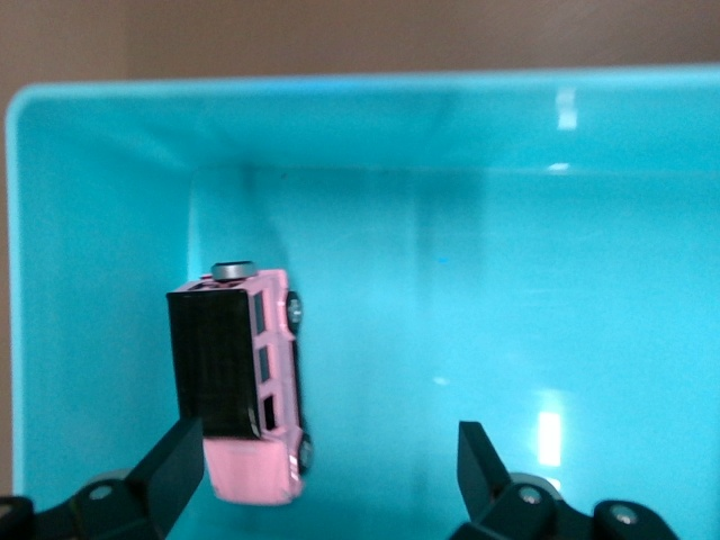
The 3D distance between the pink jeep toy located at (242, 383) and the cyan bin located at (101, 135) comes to 12.1 cm.
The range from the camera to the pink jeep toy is 19.6 cm.
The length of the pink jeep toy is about 12.6 cm.
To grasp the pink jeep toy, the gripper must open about 6.1 cm.
